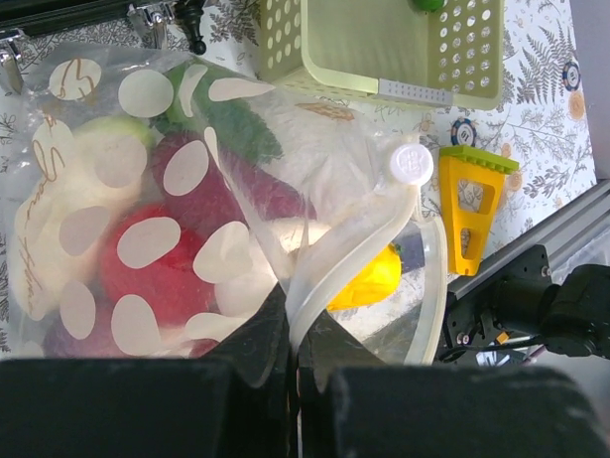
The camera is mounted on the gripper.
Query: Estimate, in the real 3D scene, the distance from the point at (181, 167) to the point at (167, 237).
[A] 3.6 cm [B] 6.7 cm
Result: [A]
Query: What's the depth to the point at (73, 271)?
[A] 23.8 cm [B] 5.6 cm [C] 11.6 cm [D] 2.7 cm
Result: [A]
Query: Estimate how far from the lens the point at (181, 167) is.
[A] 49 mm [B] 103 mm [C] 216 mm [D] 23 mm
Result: [C]
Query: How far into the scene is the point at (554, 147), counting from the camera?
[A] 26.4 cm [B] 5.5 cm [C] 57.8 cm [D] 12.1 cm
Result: [C]
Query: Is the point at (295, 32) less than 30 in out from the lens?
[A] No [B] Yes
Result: [B]
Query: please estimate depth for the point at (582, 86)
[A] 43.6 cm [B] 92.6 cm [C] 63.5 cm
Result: [C]
